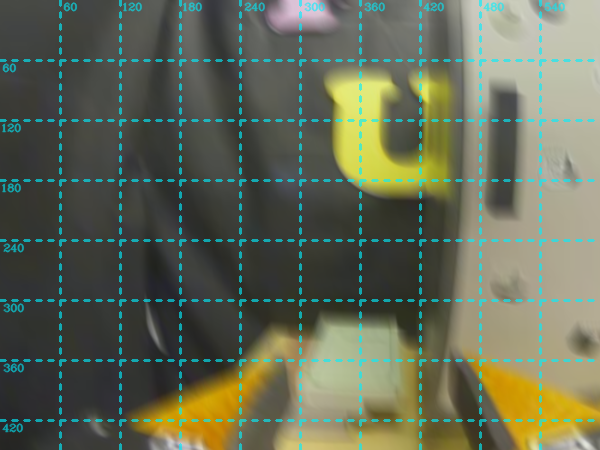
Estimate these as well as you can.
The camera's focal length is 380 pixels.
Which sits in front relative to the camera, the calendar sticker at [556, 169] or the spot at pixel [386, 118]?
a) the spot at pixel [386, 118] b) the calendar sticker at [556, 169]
b) the calendar sticker at [556, 169]
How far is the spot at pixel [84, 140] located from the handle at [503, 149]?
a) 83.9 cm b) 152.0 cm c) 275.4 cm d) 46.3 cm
a) 83.9 cm
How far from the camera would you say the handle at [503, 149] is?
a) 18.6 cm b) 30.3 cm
b) 30.3 cm
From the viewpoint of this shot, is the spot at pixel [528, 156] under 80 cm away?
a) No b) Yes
b) Yes
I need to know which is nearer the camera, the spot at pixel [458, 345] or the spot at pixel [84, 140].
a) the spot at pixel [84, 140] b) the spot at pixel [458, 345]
b) the spot at pixel [458, 345]
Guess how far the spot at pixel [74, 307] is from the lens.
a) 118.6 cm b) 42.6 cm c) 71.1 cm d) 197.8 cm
c) 71.1 cm
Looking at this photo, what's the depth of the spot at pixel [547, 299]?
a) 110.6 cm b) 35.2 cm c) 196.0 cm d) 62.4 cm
b) 35.2 cm
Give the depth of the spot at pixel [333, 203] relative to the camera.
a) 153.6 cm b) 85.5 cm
b) 85.5 cm
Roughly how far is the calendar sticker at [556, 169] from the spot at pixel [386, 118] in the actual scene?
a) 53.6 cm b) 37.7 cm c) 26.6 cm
a) 53.6 cm
